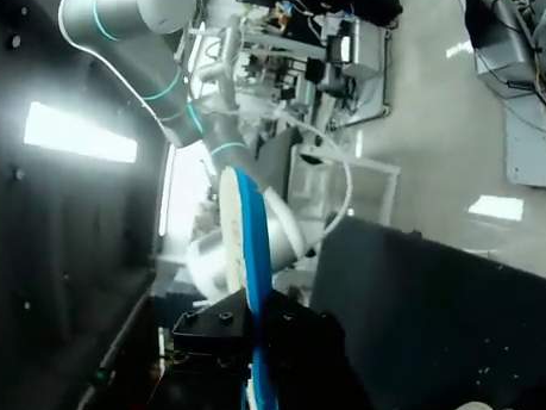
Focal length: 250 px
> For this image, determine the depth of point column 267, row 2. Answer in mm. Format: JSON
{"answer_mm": 1600}
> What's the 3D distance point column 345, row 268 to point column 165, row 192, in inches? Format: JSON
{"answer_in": 196.4}
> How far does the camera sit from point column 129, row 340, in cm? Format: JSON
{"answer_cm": 363.1}
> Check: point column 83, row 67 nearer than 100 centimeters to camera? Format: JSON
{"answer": false}
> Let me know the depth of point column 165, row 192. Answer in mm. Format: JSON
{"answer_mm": 4901}
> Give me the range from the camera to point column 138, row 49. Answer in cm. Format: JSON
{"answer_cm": 25.9}
